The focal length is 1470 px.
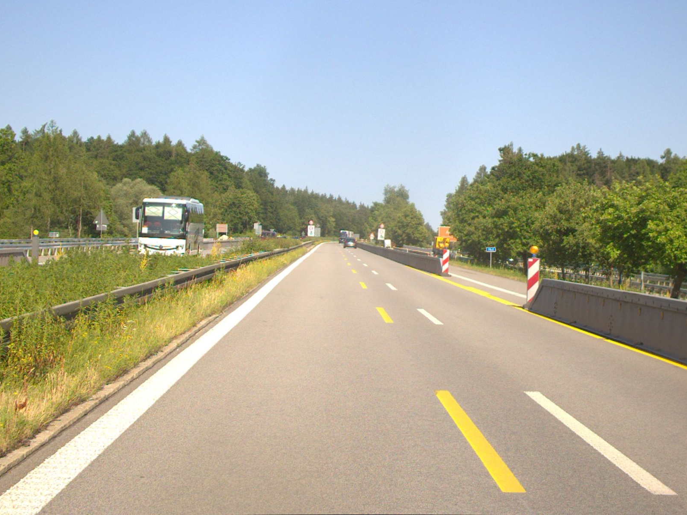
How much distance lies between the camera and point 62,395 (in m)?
11.9

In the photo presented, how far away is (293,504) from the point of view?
8618mm

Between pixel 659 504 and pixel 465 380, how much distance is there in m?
7.50

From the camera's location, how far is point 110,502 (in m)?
8.60

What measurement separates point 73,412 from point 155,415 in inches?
41.6

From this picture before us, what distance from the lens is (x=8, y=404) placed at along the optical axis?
34.5 feet

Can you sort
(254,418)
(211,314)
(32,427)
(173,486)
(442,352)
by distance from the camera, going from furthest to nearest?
(211,314) → (442,352) → (254,418) → (32,427) → (173,486)

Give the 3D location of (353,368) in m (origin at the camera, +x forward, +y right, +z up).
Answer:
(17.59, 0.12, -1.32)

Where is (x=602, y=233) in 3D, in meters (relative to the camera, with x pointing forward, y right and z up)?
(61.37, 10.80, 0.99)

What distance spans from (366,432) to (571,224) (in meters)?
56.0

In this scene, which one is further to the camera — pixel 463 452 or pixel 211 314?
pixel 211 314

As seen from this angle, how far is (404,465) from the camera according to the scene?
10.2 metres

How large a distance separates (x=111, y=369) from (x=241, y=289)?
18.3 metres

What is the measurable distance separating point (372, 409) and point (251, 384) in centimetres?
235

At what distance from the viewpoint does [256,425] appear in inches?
475

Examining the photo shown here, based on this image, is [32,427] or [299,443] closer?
[32,427]

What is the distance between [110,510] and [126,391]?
18.5ft

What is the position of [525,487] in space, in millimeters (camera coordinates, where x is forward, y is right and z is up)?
(9319, 1156, -1448)

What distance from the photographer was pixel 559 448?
434 inches

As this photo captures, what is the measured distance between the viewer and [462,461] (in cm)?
1037

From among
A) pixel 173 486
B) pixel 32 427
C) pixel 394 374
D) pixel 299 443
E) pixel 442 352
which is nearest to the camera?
pixel 173 486

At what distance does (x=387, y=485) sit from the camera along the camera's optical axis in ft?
30.6

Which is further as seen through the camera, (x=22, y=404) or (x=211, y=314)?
(x=211, y=314)
